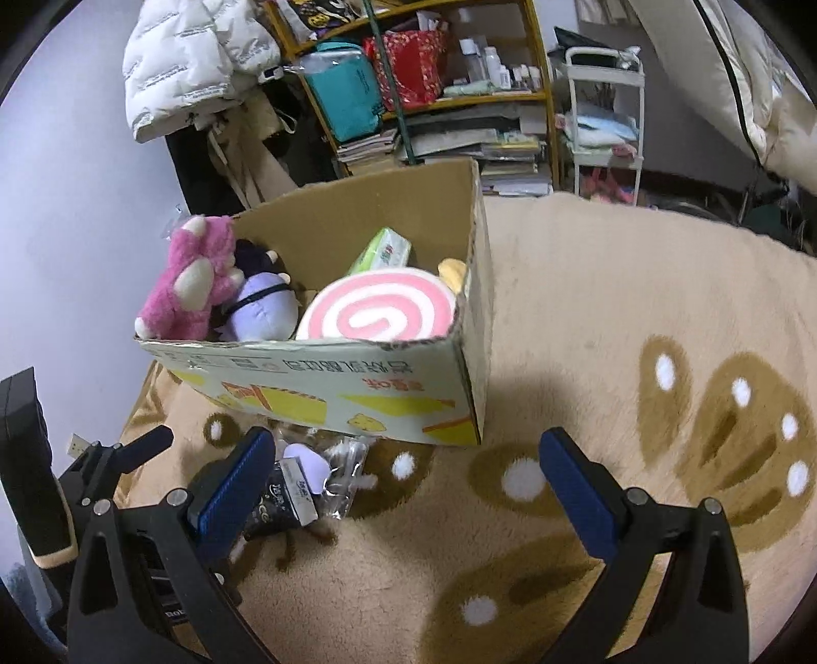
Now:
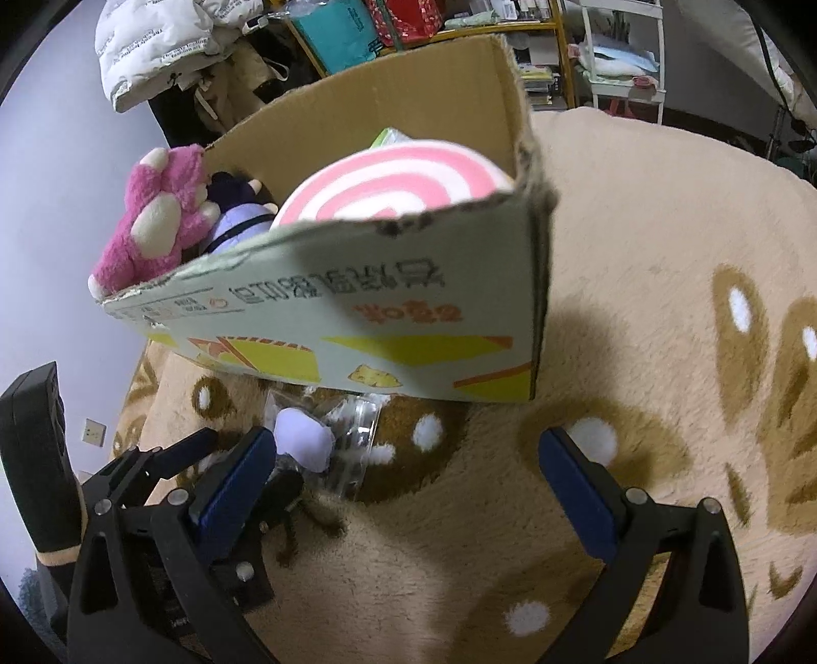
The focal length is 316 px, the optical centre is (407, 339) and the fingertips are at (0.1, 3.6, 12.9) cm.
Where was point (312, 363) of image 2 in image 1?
[323, 410]
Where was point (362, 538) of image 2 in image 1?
[350, 545]
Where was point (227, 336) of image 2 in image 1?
[261, 385]
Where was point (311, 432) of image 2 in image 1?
[314, 462]
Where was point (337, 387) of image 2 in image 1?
[336, 430]
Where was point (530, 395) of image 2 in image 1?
[477, 441]
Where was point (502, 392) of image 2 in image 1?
[456, 436]
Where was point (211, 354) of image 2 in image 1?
[235, 396]
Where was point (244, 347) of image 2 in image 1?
[271, 394]
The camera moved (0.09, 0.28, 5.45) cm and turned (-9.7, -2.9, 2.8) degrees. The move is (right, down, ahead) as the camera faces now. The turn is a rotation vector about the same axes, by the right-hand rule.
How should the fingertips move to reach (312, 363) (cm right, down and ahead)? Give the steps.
In image 1: (323, 410)
Lens distortion: small
Corrected for the turn = (323, 410) rotated by (9.7, 2.9, -2.8) degrees = (344, 358)
Shift in x = 344 - 312 = 32 px
Pixels from centre = 344 - 407 = -63 px
Depth = (focal length * move right - pixels from centre * move ahead) / shift = (316 * 0.09 - (-63) * 5.45) / 32 = (28.44 - (-343.35)) / 32 = 371.79 / 32 = 11.6 cm
Right of the camera = (x - centre x) * depth / focal length = (312 - 407) * 11.6 / 316 = -3.5 cm
Down from the camera = (y - centre y) * depth / focal length = (363 - 339) * 11.6 / 316 = 0.9 cm
From the fingertips = (right, down, depth) - fingertips = (-3.5, 0.9, 11.6) - (0.1, 3.6, 12.9) = (-3.6, -2.7, -1.3) cm
Between the fingers? no
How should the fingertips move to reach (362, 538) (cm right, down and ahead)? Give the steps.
In image 1: (350, 545)
Lens distortion: too large to triangulate
Estimated depth ≈ 13.4 cm
Right of the camera ≈ -2.2 cm
Down from the camera ≈ 9.9 cm
From the fingertips = (right, down, depth) - fingertips = (-2.2, 9.9, 13.4) - (0.1, 3.6, 12.9) = (-2.3, 6.3, 0.5) cm
Between the fingers? no
